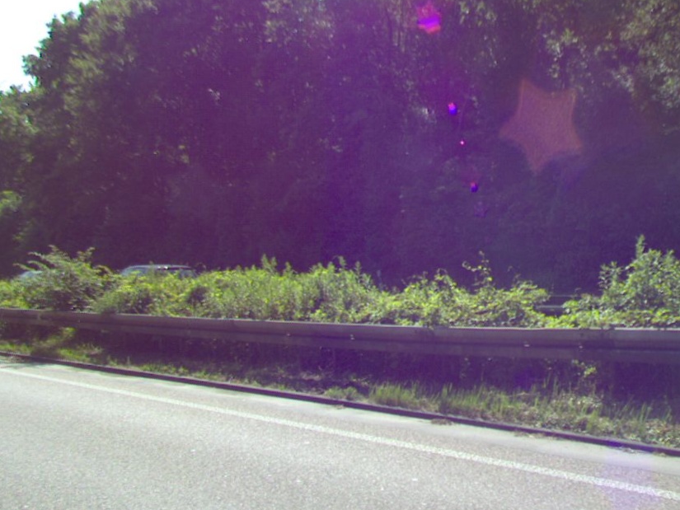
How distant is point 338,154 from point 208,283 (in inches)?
1010

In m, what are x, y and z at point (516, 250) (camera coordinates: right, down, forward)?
(6.46, -0.18, 29.46)

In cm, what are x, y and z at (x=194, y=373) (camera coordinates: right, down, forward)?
(-200, 165, 1226)

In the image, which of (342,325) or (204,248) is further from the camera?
(204,248)

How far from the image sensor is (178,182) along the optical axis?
49.4 meters

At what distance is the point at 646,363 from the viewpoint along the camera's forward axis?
7504mm

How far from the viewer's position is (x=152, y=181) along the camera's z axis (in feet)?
176

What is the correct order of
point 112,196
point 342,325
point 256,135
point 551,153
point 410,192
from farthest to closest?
point 112,196 → point 256,135 → point 410,192 → point 551,153 → point 342,325

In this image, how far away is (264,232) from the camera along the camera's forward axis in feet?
136

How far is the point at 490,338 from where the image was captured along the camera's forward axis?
8.42m

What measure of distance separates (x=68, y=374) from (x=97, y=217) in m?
46.7

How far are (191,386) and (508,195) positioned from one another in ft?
67.8

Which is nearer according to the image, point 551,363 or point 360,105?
point 551,363

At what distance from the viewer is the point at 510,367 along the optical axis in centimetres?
880

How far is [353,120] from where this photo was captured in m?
34.8

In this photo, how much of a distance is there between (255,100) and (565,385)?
39286 mm

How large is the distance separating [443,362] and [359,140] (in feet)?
89.0

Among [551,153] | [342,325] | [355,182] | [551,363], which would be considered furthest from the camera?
[355,182]

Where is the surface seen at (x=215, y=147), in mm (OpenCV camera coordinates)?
(-6426, -5591, 45807)

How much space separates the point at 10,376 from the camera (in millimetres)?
13682

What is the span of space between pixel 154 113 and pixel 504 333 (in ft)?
130

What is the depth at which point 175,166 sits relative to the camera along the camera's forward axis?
51.7 m
